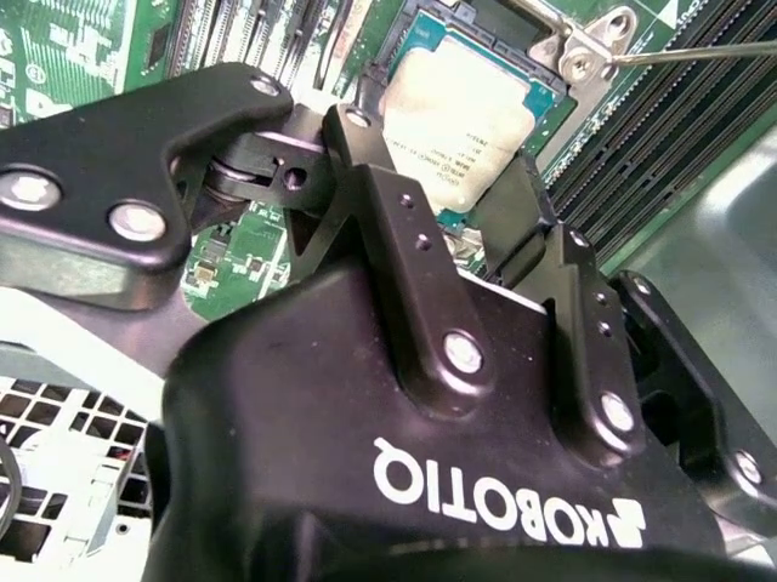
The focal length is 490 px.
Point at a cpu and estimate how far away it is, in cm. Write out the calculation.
Pixel: (468, 110)
Opposite edges: (392, 70), (507, 163)
Size in pixels = √((507 - 392)² + (163 - 70)²) = 148 px
Physical size ≈ 4.4 cm
Depth = focal length × physical size / size in pixels = 490 × 4.4 / 148 = 14.6 cm
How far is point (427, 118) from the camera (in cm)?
13.7
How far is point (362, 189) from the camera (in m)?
0.08
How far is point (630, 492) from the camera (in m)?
0.07
